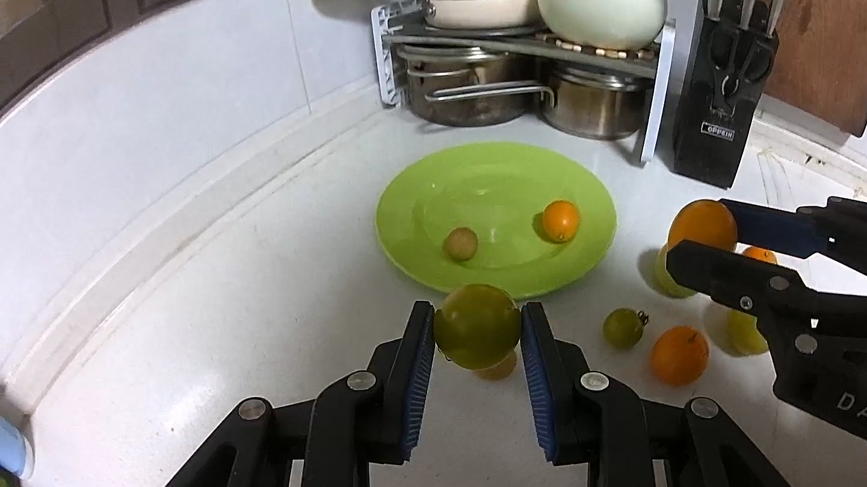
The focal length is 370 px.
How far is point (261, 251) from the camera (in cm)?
32.9
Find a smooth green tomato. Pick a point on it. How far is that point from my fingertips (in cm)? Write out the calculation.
Where the fingertips would meet: at (476, 314), depth ≈ 13.1 cm
Smooth green tomato: at (477, 326), depth ≈ 11.1 cm
Forward = object depth - fingertip depth = 11.1 - 13.1 = -2.0 cm
Right of the fingertips ≈ 0.0 cm
Down from the fingertips ≈ -0.1 cm
Total distance = √(forward² + right² + down²) = √((-2.0)² + 0.0² + (-0.1)²) = 2.0 cm
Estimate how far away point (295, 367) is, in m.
0.234
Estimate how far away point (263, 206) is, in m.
0.385
